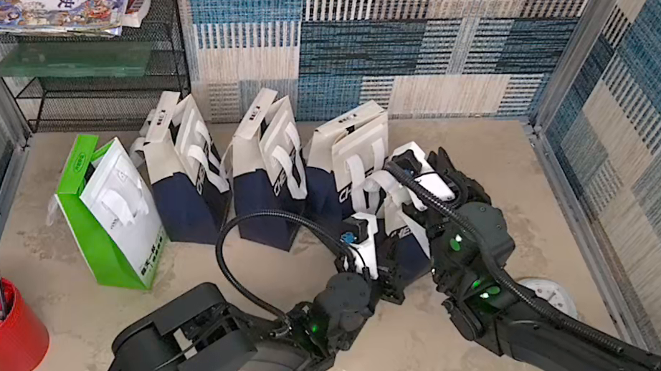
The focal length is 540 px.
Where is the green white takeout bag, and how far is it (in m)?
(107, 208), 0.808 m
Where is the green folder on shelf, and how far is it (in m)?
(53, 59), 1.000 m
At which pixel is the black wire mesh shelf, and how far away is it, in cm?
(55, 82), 115.9 cm
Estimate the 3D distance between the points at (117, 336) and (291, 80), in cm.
77.1
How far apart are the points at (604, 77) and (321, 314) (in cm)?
77.8
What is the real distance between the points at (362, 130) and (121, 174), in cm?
38.1
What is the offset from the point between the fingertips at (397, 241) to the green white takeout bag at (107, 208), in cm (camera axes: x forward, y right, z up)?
-6.1, -44.6, 5.7
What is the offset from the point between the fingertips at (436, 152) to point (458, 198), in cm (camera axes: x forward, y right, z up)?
-8.2, 0.2, -6.5
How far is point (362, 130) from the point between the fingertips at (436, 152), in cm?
11.6
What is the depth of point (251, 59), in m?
1.14
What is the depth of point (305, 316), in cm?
76.0
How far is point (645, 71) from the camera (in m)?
0.94
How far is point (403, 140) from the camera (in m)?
1.23
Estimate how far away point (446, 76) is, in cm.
119.2
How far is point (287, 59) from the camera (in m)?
1.15
